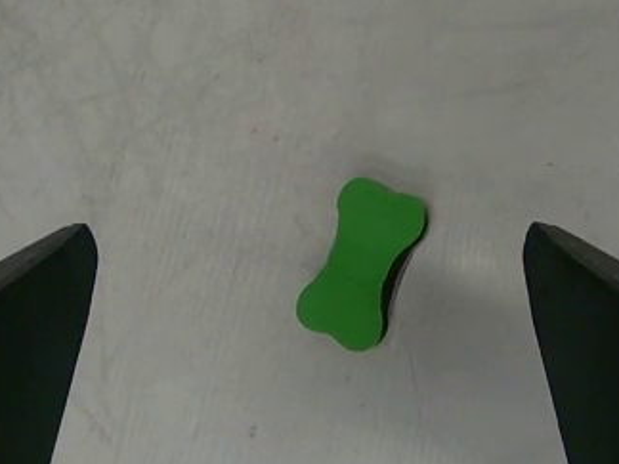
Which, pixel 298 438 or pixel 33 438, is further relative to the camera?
pixel 298 438

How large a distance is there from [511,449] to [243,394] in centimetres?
12.2

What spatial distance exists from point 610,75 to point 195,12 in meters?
0.206

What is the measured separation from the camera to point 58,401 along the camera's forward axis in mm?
133

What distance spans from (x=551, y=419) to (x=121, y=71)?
0.269 m

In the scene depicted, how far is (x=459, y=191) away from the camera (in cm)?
33.1

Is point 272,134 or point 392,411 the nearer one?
point 392,411

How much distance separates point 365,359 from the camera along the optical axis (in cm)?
33.9

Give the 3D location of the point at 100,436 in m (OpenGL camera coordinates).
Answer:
(-0.103, -0.100, -0.376)

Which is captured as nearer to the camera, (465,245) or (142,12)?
(465,245)

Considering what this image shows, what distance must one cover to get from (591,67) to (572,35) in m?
0.017

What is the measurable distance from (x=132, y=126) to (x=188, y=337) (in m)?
0.112

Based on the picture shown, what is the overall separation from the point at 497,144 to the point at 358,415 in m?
0.136

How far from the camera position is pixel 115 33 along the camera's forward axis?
15.44 inches

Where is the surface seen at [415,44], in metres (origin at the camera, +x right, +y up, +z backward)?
(0.050, 0.089, -0.342)

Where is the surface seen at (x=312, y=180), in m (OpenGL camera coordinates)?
(0.001, 0.025, -0.353)

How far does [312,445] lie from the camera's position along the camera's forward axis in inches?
13.53

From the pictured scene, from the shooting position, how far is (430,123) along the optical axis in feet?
1.106

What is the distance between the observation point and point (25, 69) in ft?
1.338

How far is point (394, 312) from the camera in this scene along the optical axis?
33.7 cm

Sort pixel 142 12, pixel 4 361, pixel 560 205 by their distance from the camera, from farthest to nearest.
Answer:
pixel 142 12
pixel 560 205
pixel 4 361

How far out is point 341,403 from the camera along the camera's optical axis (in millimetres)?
341

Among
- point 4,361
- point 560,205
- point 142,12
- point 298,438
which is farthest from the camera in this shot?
point 142,12
